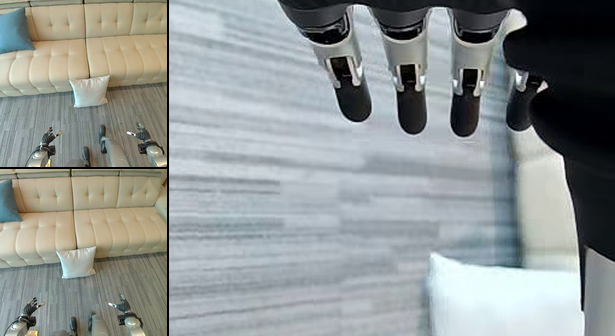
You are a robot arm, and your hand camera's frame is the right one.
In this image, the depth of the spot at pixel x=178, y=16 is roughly 60.8 cm.
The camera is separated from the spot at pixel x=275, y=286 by 58.6 cm.
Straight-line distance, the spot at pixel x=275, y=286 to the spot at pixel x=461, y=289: 29.6 cm.
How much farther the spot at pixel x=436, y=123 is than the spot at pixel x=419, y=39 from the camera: 60.9 cm.
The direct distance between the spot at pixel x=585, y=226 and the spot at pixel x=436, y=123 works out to 70.7 cm.
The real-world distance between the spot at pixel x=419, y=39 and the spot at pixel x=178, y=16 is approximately 58.0 cm.
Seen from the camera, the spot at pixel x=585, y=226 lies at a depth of 6.2 cm.
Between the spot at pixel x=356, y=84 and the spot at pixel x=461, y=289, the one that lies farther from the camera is the spot at pixel x=461, y=289.
